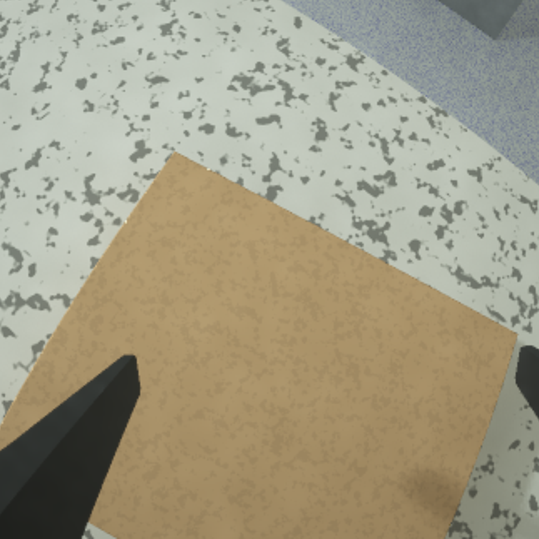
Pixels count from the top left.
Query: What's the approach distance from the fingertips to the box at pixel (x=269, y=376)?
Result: 6.1 centimetres.
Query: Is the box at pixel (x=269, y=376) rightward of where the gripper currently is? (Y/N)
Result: N.
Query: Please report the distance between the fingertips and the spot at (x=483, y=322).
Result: 12.1 centimetres.
